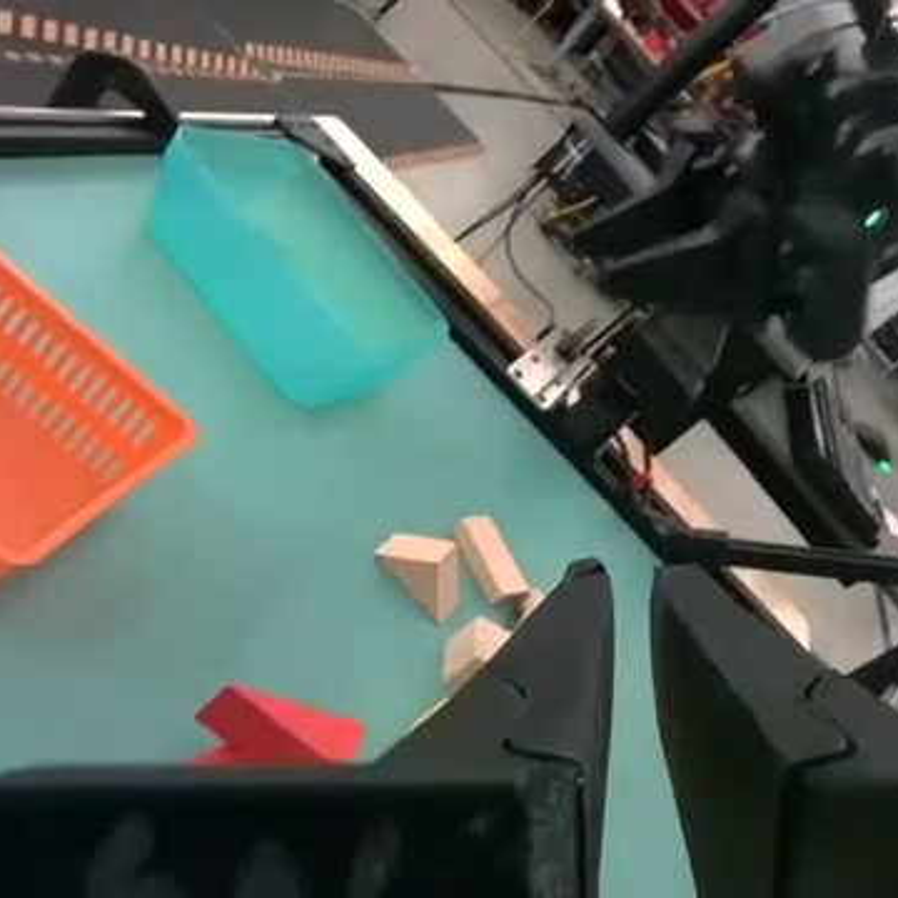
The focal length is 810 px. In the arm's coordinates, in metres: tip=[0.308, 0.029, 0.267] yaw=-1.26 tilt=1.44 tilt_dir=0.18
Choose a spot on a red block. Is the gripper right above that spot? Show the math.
Red block: at (273, 732)
Spot straight below the gripper: below the picture
Error right in the picture: about 0.038 m
Error up in the picture: about 0.129 m
Picture right, in the arm's axes = (cos(yaw), sin(yaw)) = (cos(-1.26), sin(-1.26)) = (0.306, -0.952)
Picture up, in the arm's axes = (-sin(yaw), cos(yaw)) = (0.952, 0.306)
Move = error right * picture right + error up * picture up = 0.038 * (0.306, -0.952) + 0.129 * (0.952, 0.306) = (0.134, 0.003) m
Target = tip + move = (0.308, 0.029) + (0.134, 0.003) = (0.442, 0.032) m
Distance to move = sqrt(0.134^2 + 0.003^2) = 0.134 m
Lined up (within 0.02 m)? 0.134 >= 0.02, so no
